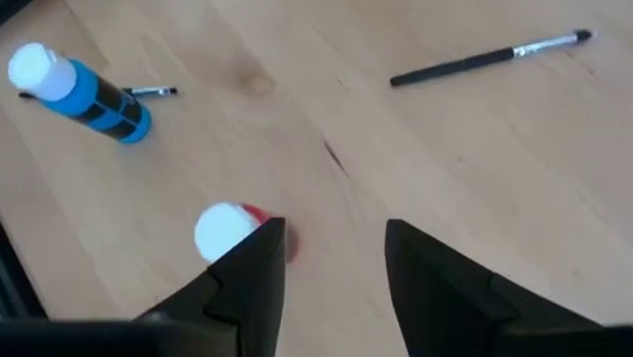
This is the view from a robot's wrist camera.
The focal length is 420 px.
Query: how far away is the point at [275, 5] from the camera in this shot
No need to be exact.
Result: 32 centimeters.
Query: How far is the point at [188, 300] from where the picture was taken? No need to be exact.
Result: Estimated at 6 centimeters.
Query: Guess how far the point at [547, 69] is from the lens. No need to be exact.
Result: The camera is 28 centimeters from the point at [547, 69].
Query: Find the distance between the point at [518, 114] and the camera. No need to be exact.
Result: About 27 centimeters from the camera.
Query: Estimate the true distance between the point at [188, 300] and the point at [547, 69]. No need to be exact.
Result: Looks like 29 centimeters.
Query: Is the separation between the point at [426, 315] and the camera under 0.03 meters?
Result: no
